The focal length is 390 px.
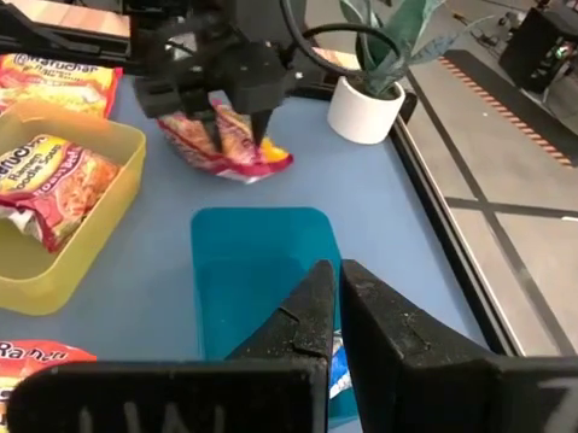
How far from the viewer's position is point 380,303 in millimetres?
77

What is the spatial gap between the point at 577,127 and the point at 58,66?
335.3 cm

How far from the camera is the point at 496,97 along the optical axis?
282.2 cm

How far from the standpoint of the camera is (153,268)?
0.37 metres

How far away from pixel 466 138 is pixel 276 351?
2561 millimetres

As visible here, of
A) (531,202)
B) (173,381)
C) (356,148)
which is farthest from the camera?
(531,202)

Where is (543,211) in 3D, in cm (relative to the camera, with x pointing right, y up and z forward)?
(135.3, 2.6, 201.2)

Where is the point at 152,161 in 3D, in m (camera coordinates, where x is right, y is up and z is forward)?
(-0.158, 0.065, 0.463)

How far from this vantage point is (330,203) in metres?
0.48

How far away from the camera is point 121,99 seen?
0.53 m

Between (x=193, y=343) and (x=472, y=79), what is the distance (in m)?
3.21

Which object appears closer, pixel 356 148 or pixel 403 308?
pixel 403 308

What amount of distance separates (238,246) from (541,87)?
11.338 ft

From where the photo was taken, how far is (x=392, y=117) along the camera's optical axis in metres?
0.56

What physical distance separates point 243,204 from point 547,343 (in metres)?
1.54

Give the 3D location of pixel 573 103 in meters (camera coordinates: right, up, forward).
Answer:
(2.226, 0.886, 2.930)

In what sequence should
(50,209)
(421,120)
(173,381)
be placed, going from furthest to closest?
(421,120)
(50,209)
(173,381)

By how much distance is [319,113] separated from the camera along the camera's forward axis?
60.6 centimetres

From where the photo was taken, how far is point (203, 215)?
0.34 m

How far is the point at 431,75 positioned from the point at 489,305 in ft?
9.09

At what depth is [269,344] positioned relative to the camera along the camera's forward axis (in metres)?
0.06

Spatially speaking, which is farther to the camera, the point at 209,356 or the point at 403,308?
the point at 209,356

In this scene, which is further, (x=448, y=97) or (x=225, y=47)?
(x=448, y=97)
